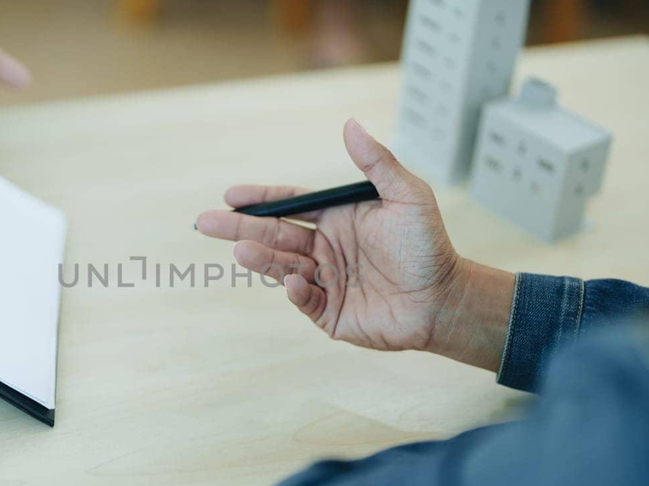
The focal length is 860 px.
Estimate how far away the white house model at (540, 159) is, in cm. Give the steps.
Opposite edges: (555, 88), (492, 213)
True size ~ 13.6 cm
Size in the image = sqrt((555 - 492)**2 + (213 - 88)**2) = 140 px
Distance from the camera = focal length * true size / size in the image = 860 * 13.6 / 140 = 83.5 cm
